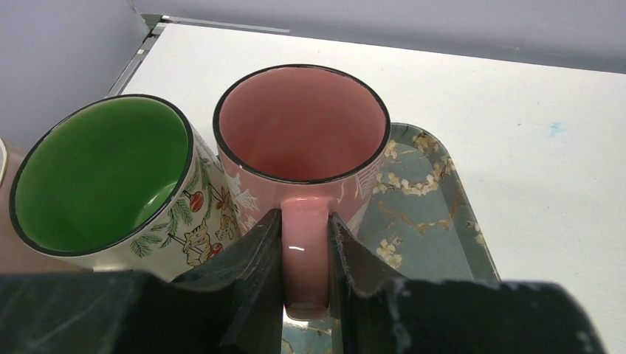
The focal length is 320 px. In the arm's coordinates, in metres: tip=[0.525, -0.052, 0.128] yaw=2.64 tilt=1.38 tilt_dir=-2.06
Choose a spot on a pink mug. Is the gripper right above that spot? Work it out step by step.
Pink mug: at (303, 125)
Where the gripper would land: (307, 215)
Error right in the picture ≈ -0.004 m
Error up in the picture ≈ 0.059 m
Picture right, in the arm's axes = (cos(yaw), sin(yaw)) = (cos(2.64), sin(2.64)) = (-0.877, 0.481)
Picture up, in the arm's axes = (-sin(yaw), cos(yaw)) = (-0.481, -0.877)
Move = error right × picture right + error up × picture up = -0.004 × (-0.877, 0.481) + 0.059 × (-0.481, -0.877) = (-0.025, -0.054) m
New position = tip + move = (0.525, -0.052) + (-0.025, -0.054) = (0.500, -0.106) m
Distance to move = √((-0.025)² + (-0.054)²) = 0.060 m
Lined up (within 0.02 m)? 0.060 ≥ 0.02, so no
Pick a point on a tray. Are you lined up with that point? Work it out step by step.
Tray: at (420, 228)
Where the gripper would land: (307, 215)
Error right in the picture ≈ 0.075 m
Error up in the picture ≈ 0.030 m (measured in the arm's xy plane; from this camera angle, the point appears below the landing spot)
Picture right, in the arm's axes = (cos(yaw), sin(yaw)) = (cos(2.64), sin(2.64)) = (-0.877, 0.481)
Picture up, in the arm's axes = (-sin(yaw), cos(yaw)) = (-0.481, -0.877)
Move = error right × picture right + error up × picture up = 0.075 × (-0.877, 0.481) + 0.030 × (-0.481, -0.877) = (-0.080, 0.010) m
New position = tip + move = (0.525, -0.052) + (-0.080, 0.010) = (0.445, -0.042) m
Distance to move = √((-0.080)² + 0.010²) = 0.081 m
Lined up (within 0.02 m)? 0.081 ≥ 0.02, so no
